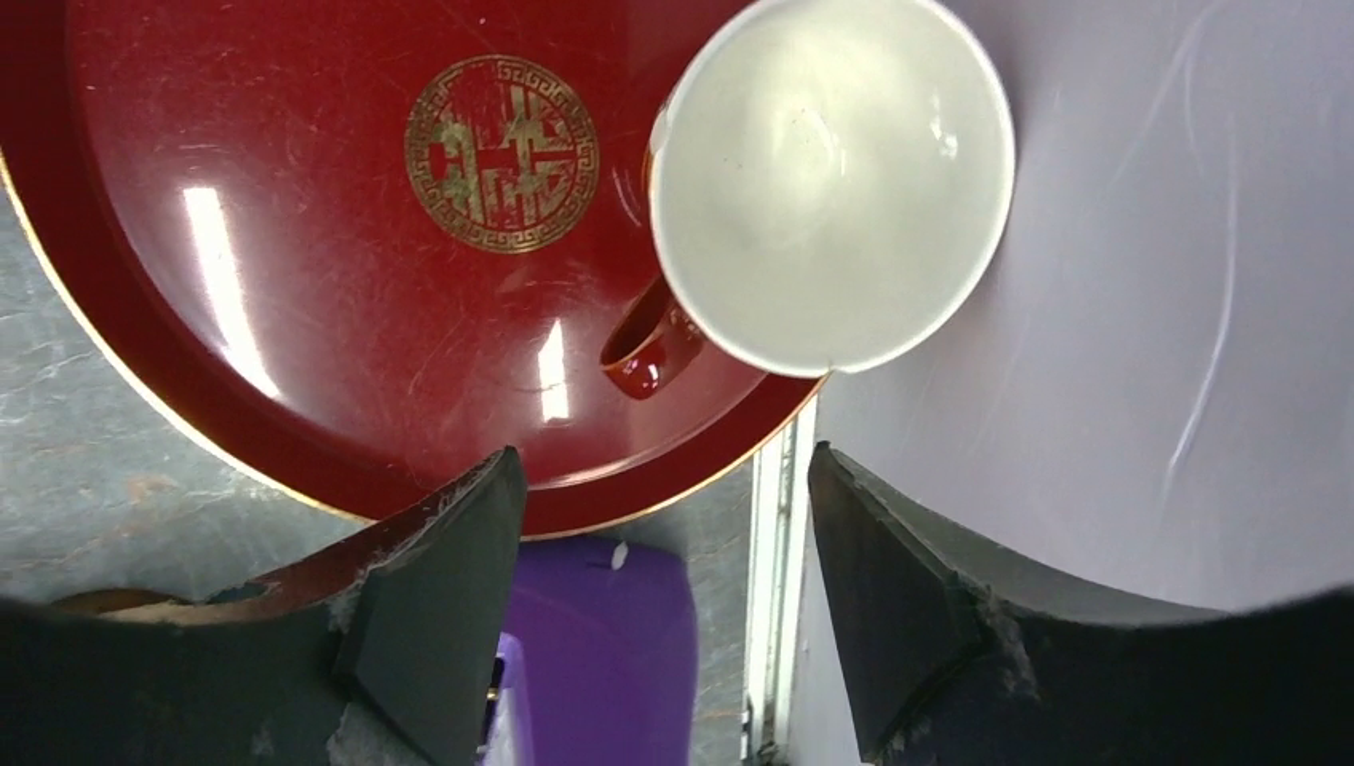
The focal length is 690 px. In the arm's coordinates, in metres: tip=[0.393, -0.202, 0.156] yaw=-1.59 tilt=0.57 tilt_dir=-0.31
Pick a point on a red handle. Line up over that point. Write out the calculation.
Red handle: at (655, 342)
Where the gripper would land: (624, 355)
Offset right in the image: about 0.010 m
Offset up in the image: about 0.005 m
Image right, in the arm's axes = (cos(yaw), sin(yaw)) = (cos(-1.59), sin(-1.59)) = (-0.019, -1.000)
Image up, in the arm's axes = (-sin(yaw), cos(yaw)) = (1.000, -0.019)
Move = offset right * image right + offset up * image up = 0.010 * (-0.019, -1.000) + 0.005 * (1.000, -0.019) = (0.005, -0.010) m
Goal = tip + move = (0.393, -0.202) + (0.005, -0.010) = (0.398, -0.212) m
Length of the move = sqrt(0.005^2 + (-0.010)^2) = 0.011 m
Lined up before the move (within 0.02 m)? 0.011 < 0.02, so yes
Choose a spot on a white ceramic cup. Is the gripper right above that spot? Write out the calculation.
White ceramic cup: at (834, 136)
Where the gripper would land: (624, 355)
Offset right in the image: about 0.080 m
Offset up in the image: about 0.068 m
Image right, in the arm's axes = (cos(yaw), sin(yaw)) = (cos(-1.59), sin(-1.59)) = (-0.019, -1.000)
Image up, in the arm's axes = (-sin(yaw), cos(yaw)) = (1.000, -0.019)
Move = offset right * image right + offset up * image up = 0.080 * (-0.019, -1.000) + 0.068 * (1.000, -0.019) = (0.066, -0.081) m
Goal = tip + move = (0.393, -0.202) + (0.066, -0.081) = (0.459, -0.283) m
Length of the move = sqrt(0.066^2 + (-0.081)^2) = 0.104 m
Lined up (within 0.02 m)? 0.104 >= 0.02, so no
